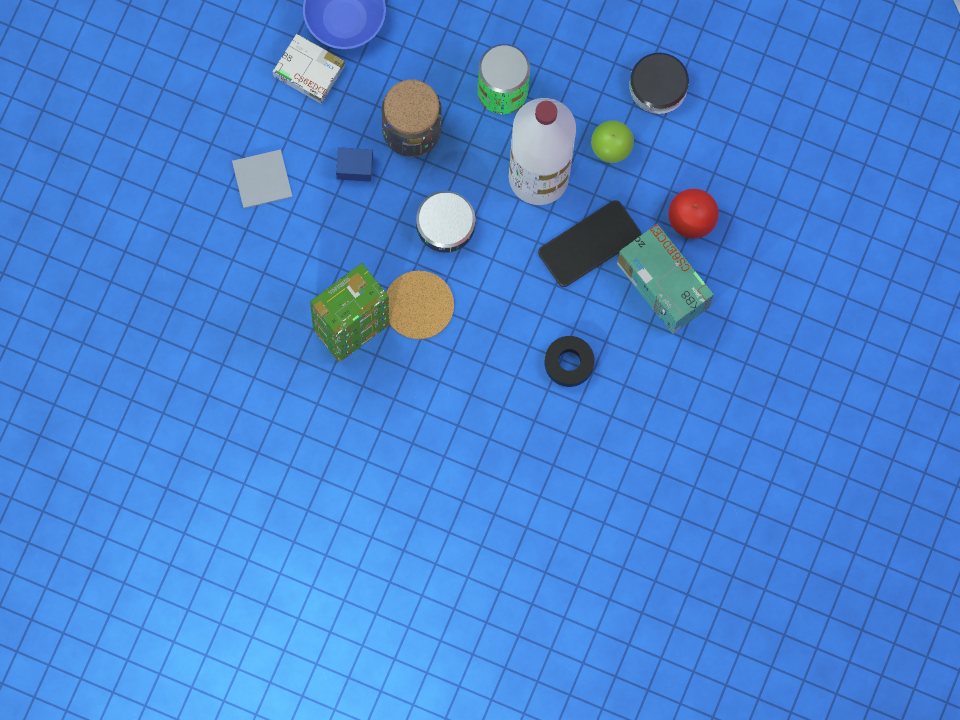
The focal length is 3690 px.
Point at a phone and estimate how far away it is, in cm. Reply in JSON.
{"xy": [589, 243], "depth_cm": 531.6}
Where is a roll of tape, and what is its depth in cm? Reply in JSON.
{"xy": [564, 374], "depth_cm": 525.9}
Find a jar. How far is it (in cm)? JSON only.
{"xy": [411, 118], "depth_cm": 524.3}
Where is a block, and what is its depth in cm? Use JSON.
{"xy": [354, 164], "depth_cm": 531.2}
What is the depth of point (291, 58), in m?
5.356
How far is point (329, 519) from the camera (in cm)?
522.2
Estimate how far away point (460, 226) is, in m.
5.291
